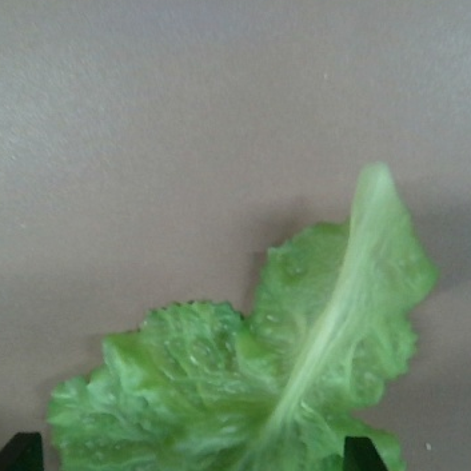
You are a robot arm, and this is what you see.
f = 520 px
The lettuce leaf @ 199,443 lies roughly 6 millimeters from the fingertips.
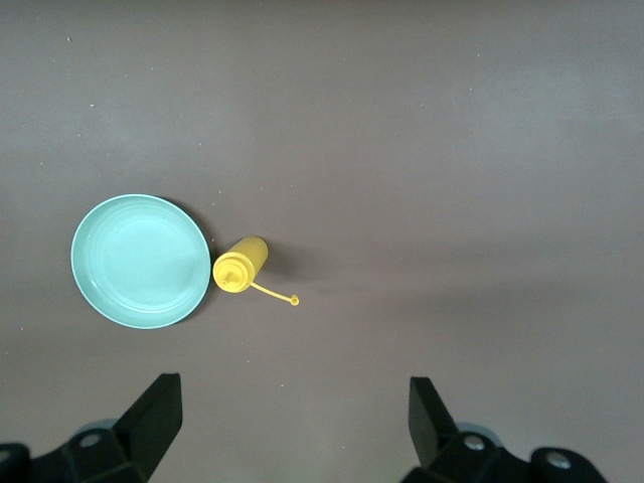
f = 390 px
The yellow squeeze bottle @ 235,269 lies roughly 284 millimeters from the fingertips.
